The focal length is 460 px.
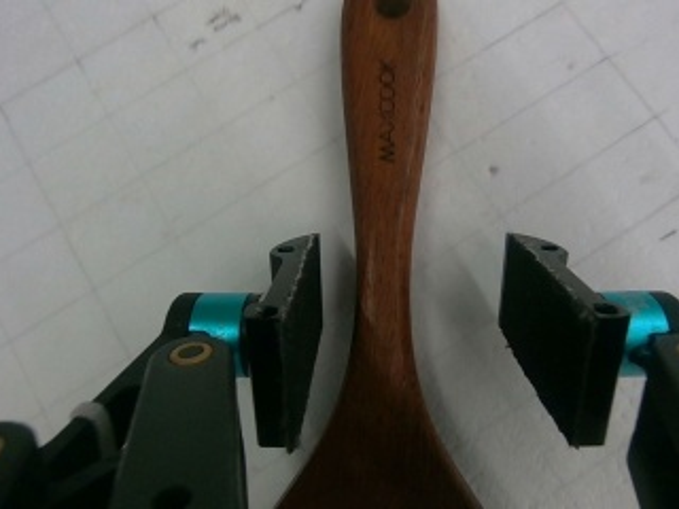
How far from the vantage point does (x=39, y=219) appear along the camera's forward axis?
12.2cm

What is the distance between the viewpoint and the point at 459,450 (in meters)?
0.10

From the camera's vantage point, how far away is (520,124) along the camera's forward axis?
0.372 feet

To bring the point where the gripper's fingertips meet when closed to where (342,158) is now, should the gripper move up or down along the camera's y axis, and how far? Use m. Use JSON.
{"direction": "up", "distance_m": 0.031}

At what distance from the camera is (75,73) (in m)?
0.13

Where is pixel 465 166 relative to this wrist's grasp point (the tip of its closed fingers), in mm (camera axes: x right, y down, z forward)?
(16, -28, 1)

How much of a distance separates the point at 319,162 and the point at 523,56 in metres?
0.06

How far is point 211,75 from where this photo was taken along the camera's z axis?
0.12m

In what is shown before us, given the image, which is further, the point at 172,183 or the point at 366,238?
the point at 172,183

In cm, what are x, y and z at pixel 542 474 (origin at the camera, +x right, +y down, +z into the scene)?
(4.5, 4.9, 10.0)

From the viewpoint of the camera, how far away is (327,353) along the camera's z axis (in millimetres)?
109

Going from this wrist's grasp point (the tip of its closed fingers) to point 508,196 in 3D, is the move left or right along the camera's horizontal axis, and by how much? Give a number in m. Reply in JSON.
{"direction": "right", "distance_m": 0.026}

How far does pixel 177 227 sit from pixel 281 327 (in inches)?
2.51

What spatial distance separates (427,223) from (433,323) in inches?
0.95

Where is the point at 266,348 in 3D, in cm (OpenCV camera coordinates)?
(-1.0, 1.4, 6.7)

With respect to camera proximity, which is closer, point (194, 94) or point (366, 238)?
point (366, 238)

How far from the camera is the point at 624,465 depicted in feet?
0.32

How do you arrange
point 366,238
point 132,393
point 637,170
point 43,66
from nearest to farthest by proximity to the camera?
point 132,393, point 366,238, point 637,170, point 43,66

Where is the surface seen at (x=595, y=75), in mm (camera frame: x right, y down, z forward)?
(65, -46, 114)

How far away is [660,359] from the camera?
6.1 cm

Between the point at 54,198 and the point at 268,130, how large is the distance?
5.8 centimetres

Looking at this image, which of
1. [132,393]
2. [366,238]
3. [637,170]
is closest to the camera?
[132,393]

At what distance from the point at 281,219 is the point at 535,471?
0.08 metres

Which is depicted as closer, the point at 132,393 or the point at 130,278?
the point at 132,393

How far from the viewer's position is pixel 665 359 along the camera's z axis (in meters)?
0.06

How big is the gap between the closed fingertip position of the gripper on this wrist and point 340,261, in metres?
0.01

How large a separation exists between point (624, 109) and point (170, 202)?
0.12m
